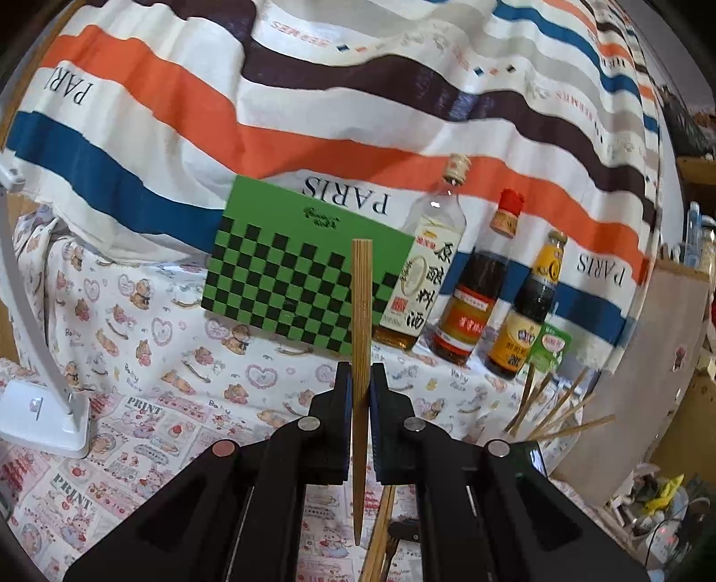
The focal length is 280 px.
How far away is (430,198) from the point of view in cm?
30.5

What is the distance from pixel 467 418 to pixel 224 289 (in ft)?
1.205

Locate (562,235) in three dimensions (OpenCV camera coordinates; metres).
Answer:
(0.319, -0.098, 0.330)

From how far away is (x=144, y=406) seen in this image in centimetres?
24.3

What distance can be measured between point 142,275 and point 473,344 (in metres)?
0.434

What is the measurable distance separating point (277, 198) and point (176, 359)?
217 millimetres

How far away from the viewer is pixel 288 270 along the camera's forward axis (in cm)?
23.9

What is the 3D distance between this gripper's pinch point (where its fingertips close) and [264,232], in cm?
15.5

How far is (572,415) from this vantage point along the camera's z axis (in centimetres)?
40.1

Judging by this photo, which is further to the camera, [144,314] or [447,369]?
[447,369]

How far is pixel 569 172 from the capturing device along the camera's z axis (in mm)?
306

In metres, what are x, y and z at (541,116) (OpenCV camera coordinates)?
(0.308, -0.303, 0.302)

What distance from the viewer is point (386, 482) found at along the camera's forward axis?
0.211ft

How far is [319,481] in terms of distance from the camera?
0.217 ft

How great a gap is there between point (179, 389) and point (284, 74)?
413 mm

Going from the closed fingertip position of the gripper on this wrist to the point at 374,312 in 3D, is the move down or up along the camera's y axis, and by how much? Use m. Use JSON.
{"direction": "up", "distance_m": 0.022}

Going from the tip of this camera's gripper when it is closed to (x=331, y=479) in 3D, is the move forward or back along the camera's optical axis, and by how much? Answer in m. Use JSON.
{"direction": "back", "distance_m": 0.065}

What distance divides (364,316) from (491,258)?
30.3 cm

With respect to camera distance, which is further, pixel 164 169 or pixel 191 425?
pixel 191 425

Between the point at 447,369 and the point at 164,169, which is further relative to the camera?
the point at 447,369

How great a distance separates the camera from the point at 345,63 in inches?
10.02

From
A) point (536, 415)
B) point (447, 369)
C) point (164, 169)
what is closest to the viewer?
point (164, 169)

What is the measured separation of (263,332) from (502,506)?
267 millimetres

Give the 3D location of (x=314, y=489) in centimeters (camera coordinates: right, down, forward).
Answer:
(-4.5, 20.7, 24.4)

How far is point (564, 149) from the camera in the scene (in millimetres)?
294

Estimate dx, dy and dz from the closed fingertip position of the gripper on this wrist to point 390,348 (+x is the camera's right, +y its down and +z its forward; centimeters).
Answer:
(4.1, 2.5, 19.7)

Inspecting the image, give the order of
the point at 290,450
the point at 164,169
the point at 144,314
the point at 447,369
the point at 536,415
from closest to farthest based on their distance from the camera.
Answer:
1. the point at 290,450
2. the point at 164,169
3. the point at 144,314
4. the point at 447,369
5. the point at 536,415
